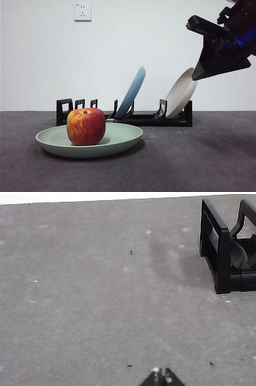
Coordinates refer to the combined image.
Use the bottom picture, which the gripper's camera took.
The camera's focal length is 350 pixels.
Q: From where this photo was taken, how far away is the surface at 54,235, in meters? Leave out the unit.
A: 0.60
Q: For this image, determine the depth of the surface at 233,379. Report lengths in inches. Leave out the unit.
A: 11
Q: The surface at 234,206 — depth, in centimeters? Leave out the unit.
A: 68
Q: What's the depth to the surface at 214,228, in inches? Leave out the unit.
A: 16
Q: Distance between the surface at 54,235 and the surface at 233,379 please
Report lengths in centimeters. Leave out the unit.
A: 42
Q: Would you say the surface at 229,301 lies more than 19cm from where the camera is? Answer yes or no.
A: yes
